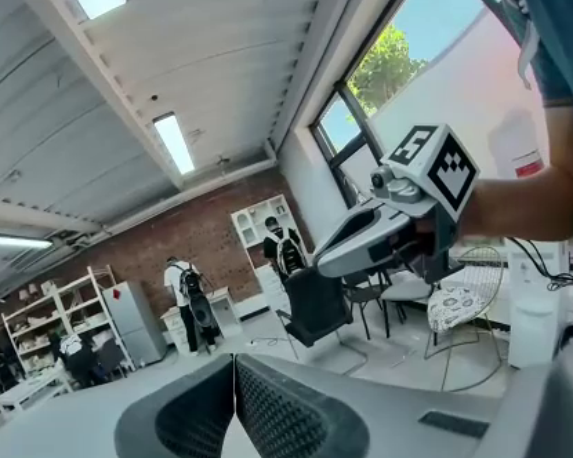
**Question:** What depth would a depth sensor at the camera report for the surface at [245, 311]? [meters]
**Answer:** 5.72 metres

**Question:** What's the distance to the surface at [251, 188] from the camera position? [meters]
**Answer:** 6.19 metres

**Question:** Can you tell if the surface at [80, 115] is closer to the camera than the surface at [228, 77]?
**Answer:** yes

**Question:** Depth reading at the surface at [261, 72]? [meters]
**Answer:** 3.10 metres

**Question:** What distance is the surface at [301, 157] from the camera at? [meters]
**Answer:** 5.14 metres

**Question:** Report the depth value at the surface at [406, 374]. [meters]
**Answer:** 1.93 metres

